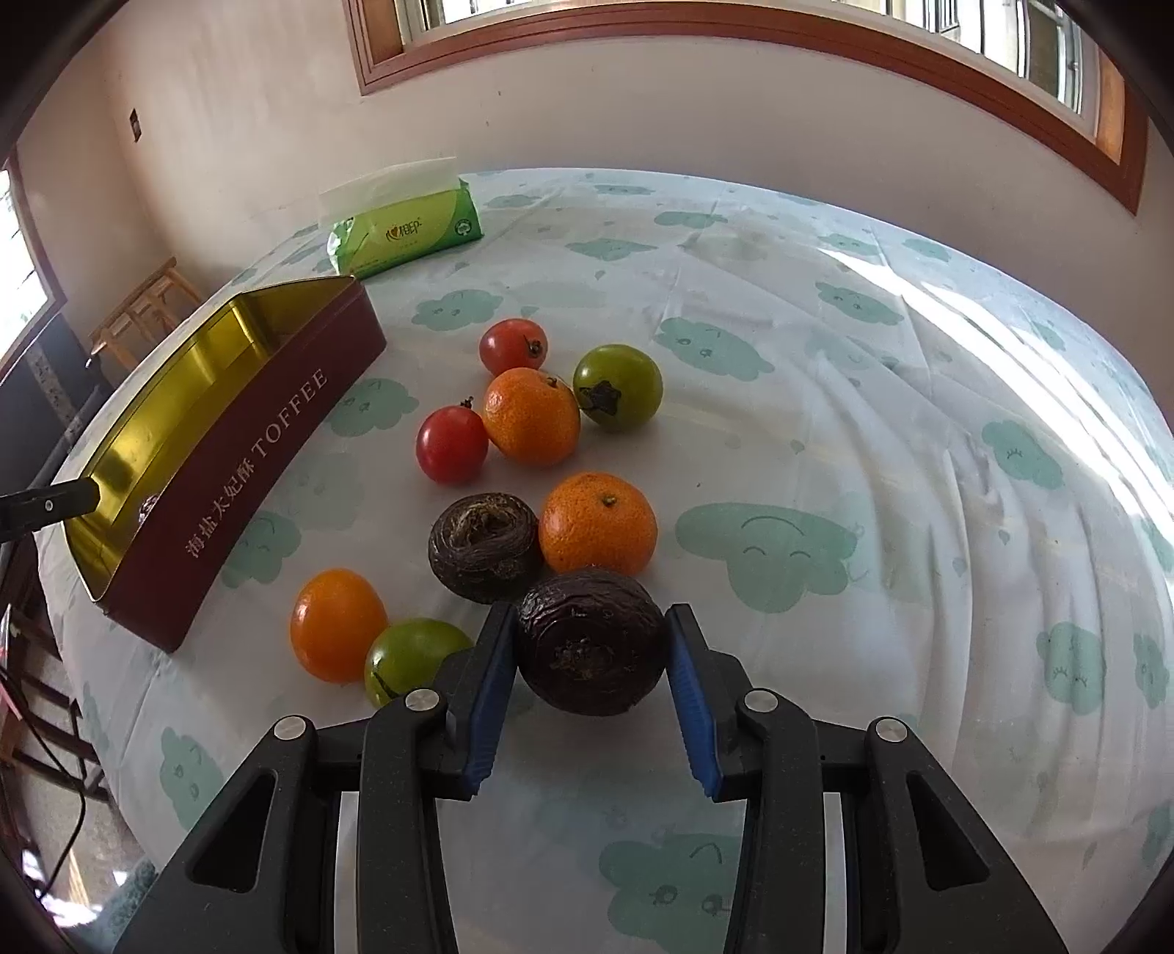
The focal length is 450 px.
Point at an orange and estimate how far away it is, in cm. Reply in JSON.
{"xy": [596, 521], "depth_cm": 13.3}
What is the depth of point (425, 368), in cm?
23.5
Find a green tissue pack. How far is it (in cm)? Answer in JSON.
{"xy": [393, 216], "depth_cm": 30.1}
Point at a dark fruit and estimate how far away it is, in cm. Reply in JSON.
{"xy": [593, 637], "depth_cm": 10.1}
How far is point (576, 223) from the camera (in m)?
0.350
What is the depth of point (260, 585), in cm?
16.0
